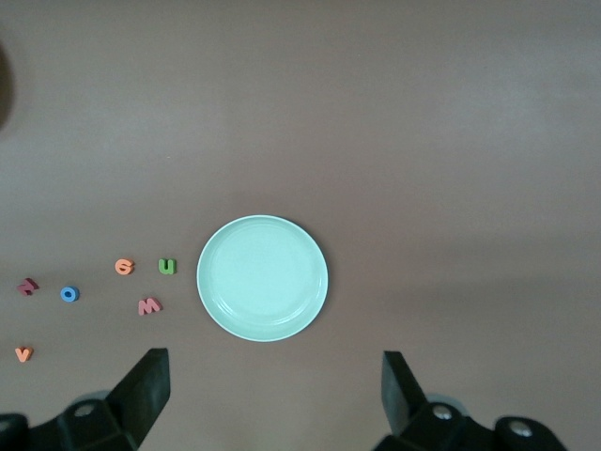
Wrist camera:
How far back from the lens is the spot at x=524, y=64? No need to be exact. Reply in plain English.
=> Along the camera's viewing axis, the spot at x=524, y=64 is 508 mm out.
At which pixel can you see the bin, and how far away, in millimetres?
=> I can't spot any bin.
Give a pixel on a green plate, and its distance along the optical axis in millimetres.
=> x=264, y=278, 567 mm
